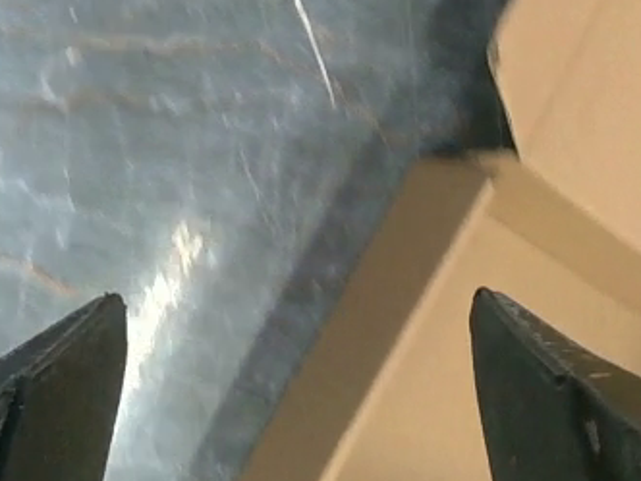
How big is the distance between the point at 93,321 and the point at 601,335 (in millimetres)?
316

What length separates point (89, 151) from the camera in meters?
0.272

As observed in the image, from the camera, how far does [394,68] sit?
0.311m

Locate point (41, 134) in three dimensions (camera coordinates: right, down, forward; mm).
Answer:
(-98, -38, 264)

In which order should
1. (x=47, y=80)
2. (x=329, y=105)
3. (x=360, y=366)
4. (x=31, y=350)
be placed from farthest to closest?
(x=329, y=105)
(x=360, y=366)
(x=47, y=80)
(x=31, y=350)

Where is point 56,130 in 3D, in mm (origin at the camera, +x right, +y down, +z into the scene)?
(-94, -39, 265)

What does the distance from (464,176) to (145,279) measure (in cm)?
12.7

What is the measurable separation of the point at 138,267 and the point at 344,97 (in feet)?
0.348

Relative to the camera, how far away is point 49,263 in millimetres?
275

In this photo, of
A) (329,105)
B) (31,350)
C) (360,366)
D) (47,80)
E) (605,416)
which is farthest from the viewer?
(329,105)

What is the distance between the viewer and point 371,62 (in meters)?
0.307

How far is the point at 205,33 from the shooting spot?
10.96 inches

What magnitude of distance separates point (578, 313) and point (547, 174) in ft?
0.405

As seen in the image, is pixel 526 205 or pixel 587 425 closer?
pixel 587 425

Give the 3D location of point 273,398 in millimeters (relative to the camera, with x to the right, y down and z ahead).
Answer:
(-20, 67, 323)

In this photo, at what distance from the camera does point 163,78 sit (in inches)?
10.86

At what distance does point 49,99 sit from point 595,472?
229 mm

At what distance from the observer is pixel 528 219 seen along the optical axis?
1.064 ft

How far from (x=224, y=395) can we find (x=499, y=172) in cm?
14.2

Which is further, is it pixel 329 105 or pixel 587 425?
pixel 329 105

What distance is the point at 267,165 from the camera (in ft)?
0.981

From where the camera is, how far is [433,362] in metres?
0.348

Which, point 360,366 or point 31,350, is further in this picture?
point 360,366
